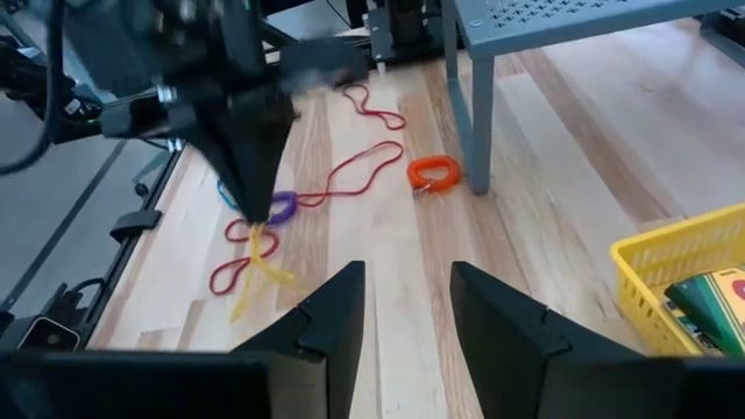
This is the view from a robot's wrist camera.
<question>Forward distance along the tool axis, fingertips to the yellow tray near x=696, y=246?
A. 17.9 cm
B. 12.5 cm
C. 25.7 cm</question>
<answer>B.</answer>
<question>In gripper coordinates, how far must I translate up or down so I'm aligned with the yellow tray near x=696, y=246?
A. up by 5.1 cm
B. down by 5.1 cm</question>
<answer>B.</answer>
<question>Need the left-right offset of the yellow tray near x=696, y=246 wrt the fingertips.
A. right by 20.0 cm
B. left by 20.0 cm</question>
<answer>A.</answer>
